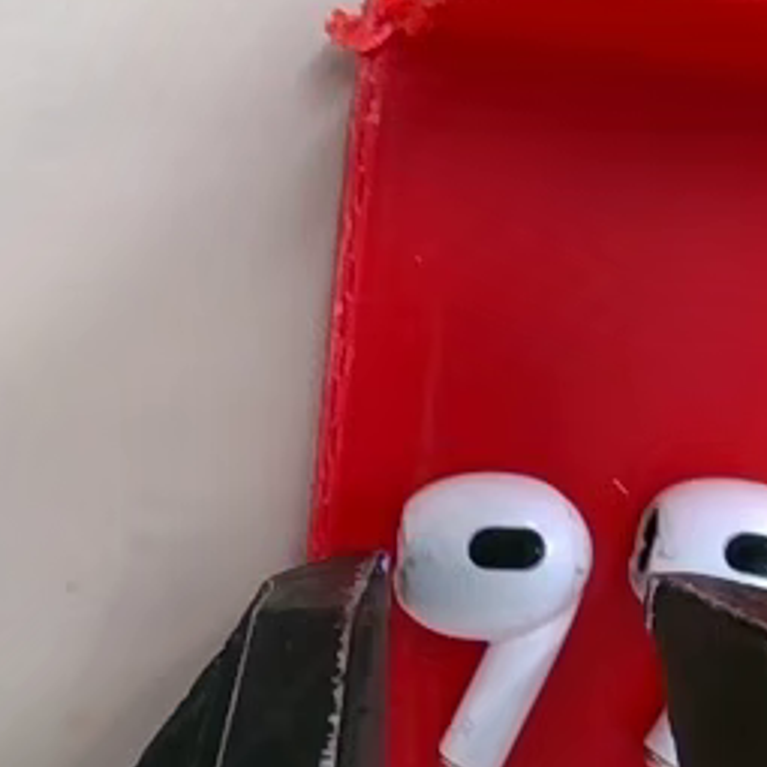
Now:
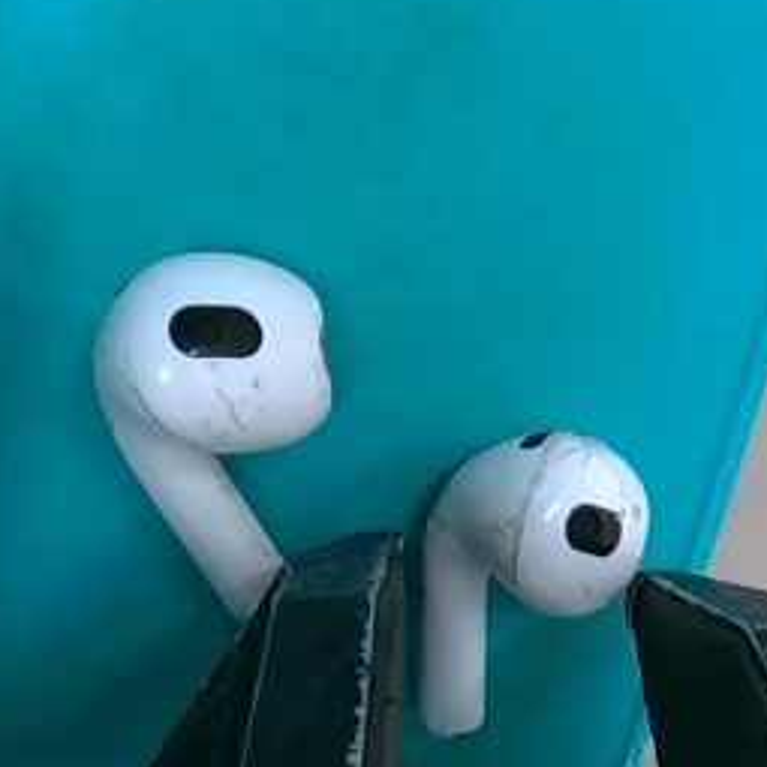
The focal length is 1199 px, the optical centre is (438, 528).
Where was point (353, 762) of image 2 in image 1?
on the gripper
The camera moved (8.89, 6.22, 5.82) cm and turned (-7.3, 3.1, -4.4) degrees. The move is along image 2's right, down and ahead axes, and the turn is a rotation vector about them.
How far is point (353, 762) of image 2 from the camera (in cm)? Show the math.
Same point in image 1: it moves with the camera, so can't triangulate
Estimated depth ≈ 6.5 cm
